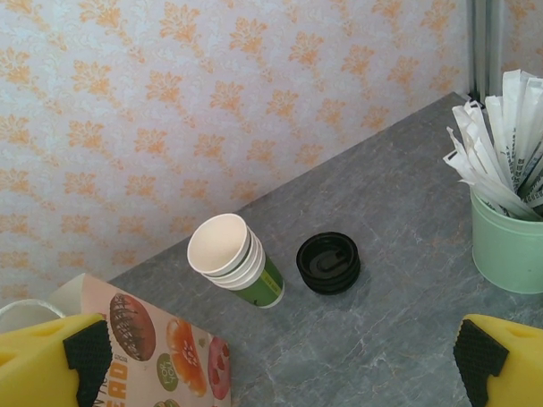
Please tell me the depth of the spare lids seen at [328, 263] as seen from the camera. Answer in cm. 51.5 cm
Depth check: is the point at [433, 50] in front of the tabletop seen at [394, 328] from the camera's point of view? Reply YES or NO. NO
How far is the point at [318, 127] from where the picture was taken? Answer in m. 0.634 m
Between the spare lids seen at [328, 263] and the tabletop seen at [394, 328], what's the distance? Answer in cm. 12.4 cm
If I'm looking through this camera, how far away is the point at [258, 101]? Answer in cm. 57.1 cm
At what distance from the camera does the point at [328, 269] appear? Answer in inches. 20.0 in
